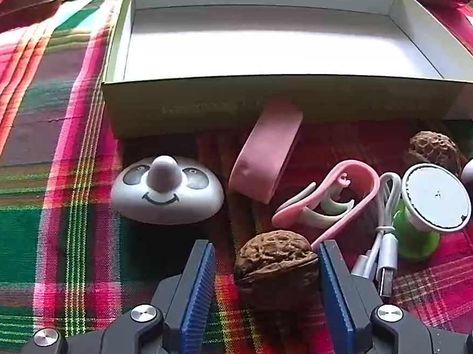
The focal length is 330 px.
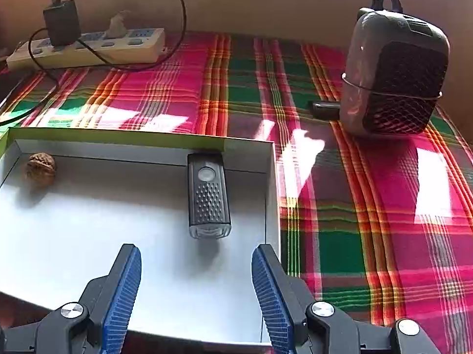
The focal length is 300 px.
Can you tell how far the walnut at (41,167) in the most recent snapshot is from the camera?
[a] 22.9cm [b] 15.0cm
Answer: [a]
